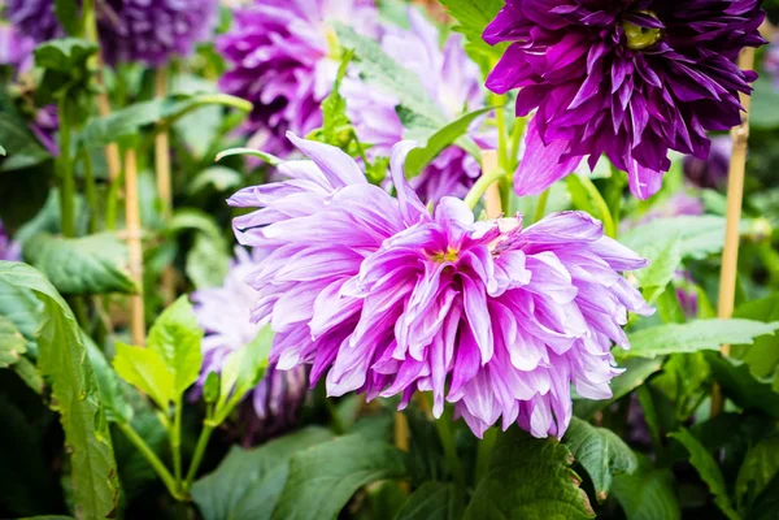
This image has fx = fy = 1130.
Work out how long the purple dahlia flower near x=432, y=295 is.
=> Roughly 15 centimetres
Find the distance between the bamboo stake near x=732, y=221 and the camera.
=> Roughly 51 centimetres
